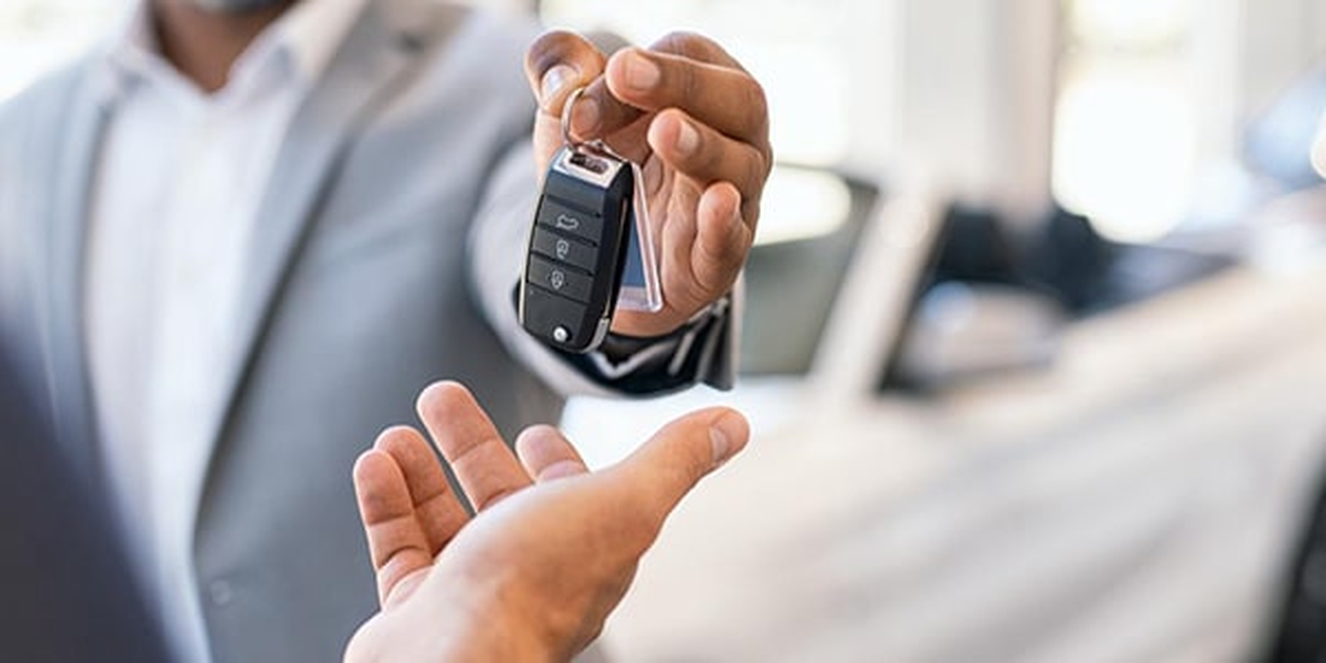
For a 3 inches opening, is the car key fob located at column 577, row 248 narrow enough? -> yes
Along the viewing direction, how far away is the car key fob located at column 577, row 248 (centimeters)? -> That's 97.7 centimeters.
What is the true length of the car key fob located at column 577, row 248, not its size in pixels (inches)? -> Maybe 2.9 inches.
